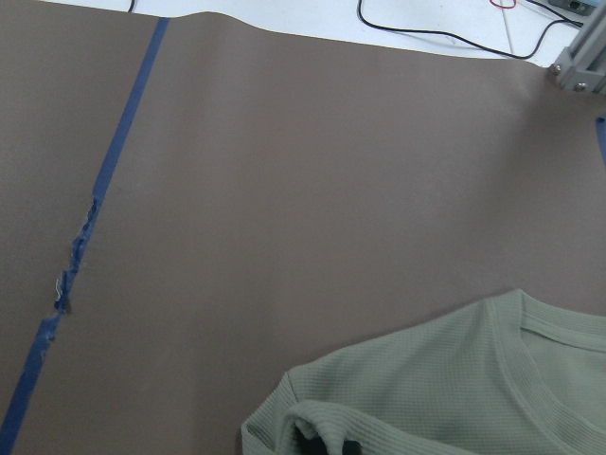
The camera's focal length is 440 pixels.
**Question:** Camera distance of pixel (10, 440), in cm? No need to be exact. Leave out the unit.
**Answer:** 24

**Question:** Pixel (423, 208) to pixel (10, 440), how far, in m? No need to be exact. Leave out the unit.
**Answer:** 0.29

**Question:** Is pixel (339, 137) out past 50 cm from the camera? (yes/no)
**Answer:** No.

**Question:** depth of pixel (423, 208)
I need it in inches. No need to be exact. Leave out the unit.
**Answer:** 13

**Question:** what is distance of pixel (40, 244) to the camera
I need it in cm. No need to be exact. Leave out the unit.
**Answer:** 30

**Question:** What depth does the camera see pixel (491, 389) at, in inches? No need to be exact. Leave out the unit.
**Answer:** 10

